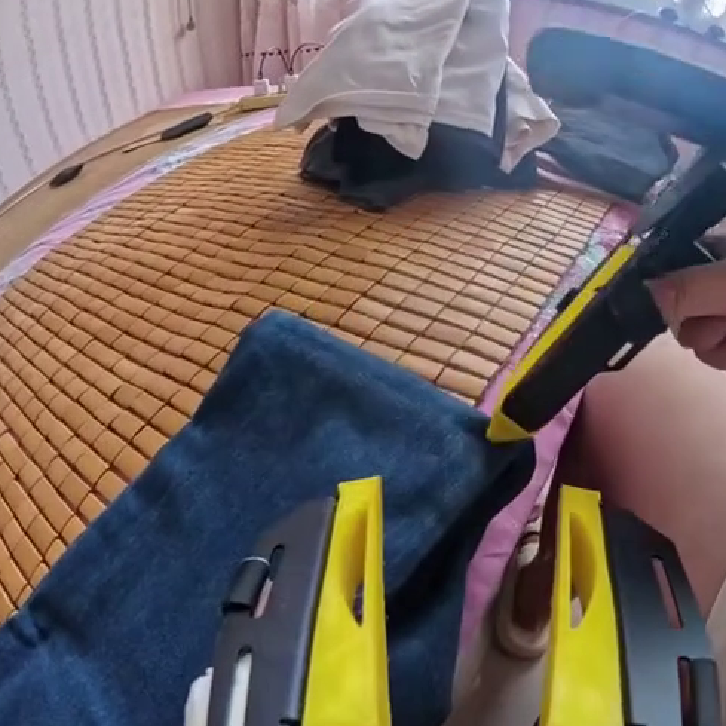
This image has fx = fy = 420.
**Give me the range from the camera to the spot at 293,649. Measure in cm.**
approx. 7 cm

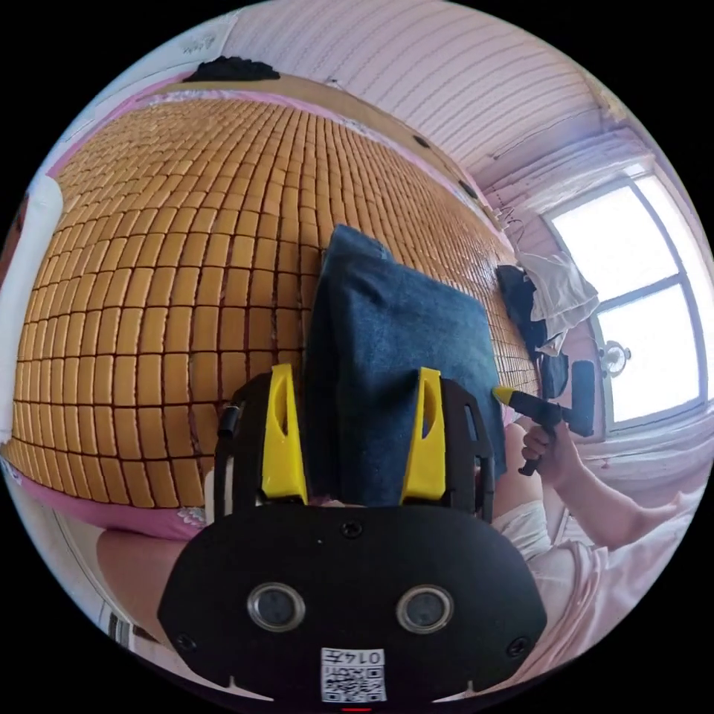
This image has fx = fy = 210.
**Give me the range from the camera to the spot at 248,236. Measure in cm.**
approx. 19 cm

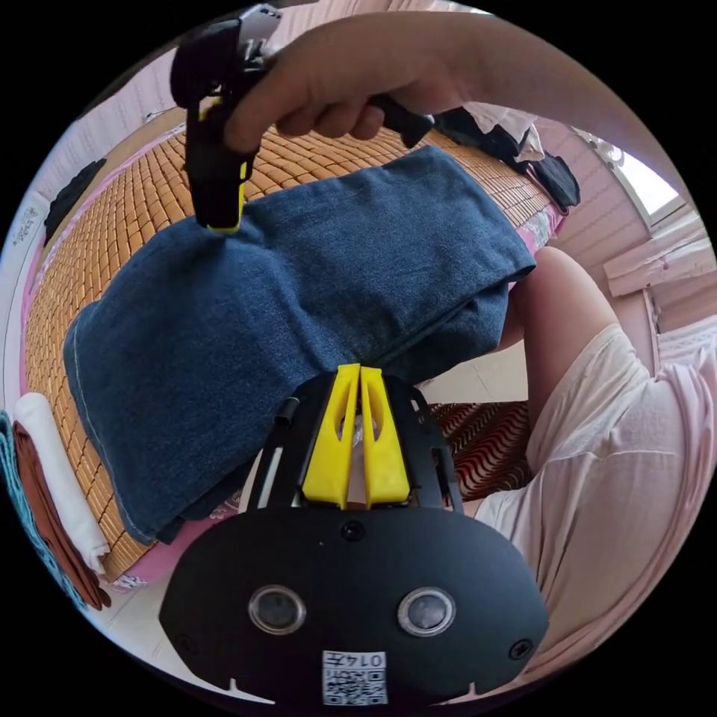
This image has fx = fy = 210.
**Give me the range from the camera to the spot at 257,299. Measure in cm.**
approx. 16 cm

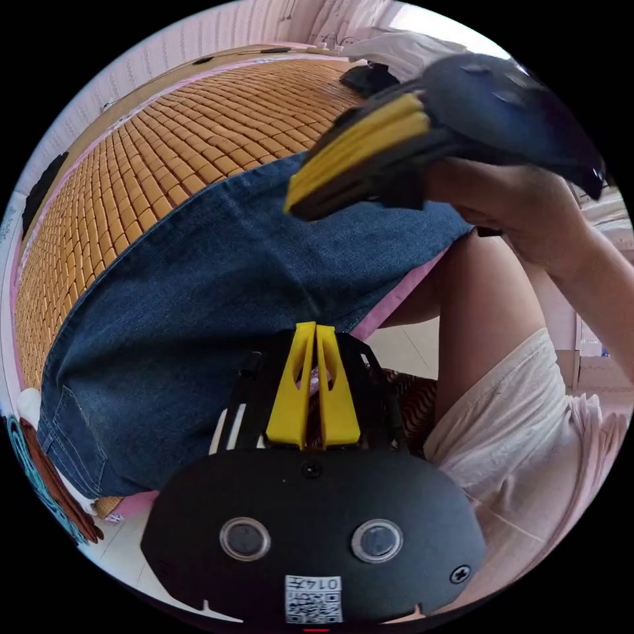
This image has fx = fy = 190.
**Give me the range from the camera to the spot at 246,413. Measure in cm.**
approx. 7 cm

